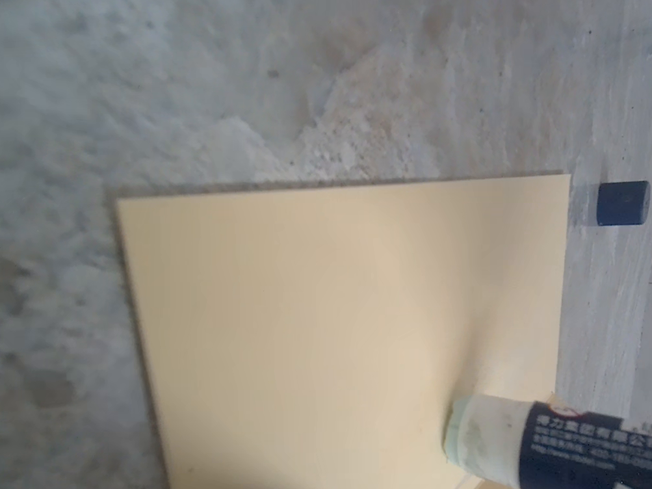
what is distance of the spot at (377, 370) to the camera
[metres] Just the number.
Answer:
0.108
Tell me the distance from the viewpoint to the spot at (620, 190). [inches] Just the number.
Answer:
11.0
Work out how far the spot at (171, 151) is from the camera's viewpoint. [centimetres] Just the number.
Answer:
7.0
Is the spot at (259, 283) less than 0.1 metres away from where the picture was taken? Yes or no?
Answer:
yes
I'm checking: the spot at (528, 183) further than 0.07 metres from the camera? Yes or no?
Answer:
yes
